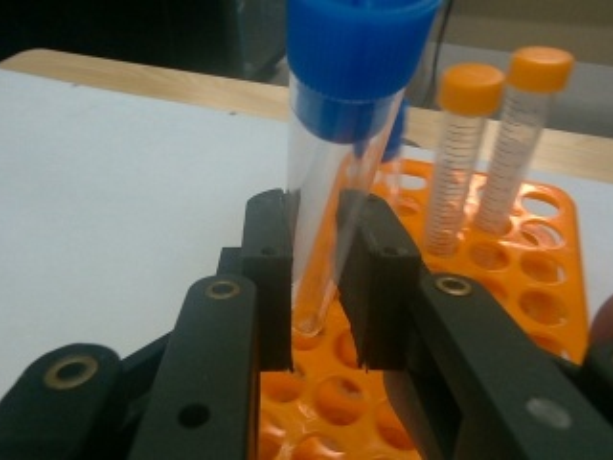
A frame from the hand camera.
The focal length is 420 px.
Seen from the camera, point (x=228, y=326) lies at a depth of 6.4 cm.
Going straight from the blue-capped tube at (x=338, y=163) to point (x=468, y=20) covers 145.3 cm.
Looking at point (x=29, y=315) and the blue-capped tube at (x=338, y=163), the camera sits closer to the blue-capped tube at (x=338, y=163).
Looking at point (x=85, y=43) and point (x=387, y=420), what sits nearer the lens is point (x=387, y=420).
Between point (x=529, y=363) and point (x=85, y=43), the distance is 131.4 cm.
